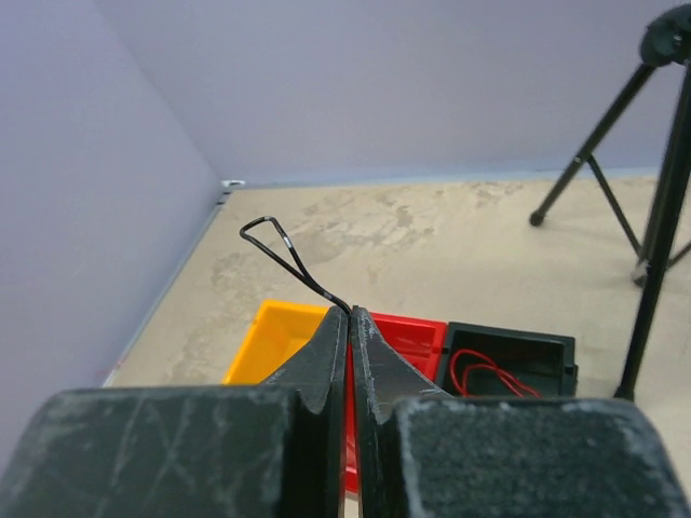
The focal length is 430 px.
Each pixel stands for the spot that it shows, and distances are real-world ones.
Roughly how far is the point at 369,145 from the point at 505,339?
434 mm

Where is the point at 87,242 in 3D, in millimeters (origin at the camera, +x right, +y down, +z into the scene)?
(-434, -38, 686)

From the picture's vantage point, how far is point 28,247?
611 millimetres

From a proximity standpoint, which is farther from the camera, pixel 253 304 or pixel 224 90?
pixel 224 90

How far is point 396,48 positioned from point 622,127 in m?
0.323

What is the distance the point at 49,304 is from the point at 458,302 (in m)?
0.605

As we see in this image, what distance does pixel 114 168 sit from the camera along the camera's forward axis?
72.2 cm

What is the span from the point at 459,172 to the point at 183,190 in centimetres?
54.1

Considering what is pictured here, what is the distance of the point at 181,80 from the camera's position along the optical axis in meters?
0.746

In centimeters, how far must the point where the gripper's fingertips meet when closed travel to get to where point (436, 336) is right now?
30.5

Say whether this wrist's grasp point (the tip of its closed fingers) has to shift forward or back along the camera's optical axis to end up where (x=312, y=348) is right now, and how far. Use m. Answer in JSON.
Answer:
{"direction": "back", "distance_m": 0.047}

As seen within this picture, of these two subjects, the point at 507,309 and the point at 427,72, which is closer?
the point at 507,309

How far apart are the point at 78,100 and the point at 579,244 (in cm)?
76.7

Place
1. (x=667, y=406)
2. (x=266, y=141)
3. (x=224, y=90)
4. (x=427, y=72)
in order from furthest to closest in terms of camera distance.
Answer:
(x=266, y=141), (x=224, y=90), (x=427, y=72), (x=667, y=406)

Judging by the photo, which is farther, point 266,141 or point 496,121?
point 266,141

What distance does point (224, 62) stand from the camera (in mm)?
689

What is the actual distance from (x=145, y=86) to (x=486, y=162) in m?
0.619

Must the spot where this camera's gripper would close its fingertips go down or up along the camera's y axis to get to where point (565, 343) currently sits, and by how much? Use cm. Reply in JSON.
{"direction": "down", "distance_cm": 5.4}

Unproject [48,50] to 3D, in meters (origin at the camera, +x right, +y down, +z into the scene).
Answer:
(-0.452, -0.318, 0.620)

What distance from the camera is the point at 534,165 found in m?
0.646

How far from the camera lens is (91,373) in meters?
0.701

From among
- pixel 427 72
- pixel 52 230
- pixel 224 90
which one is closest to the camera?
pixel 427 72

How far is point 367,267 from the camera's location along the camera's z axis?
63.1 cm

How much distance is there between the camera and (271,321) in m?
0.550

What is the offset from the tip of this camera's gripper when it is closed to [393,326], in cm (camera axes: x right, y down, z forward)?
(4.5, 5.0, 32.2)

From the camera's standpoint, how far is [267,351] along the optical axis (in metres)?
0.549

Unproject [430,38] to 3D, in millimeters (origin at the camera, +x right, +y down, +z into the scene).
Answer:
(100, -300, 555)
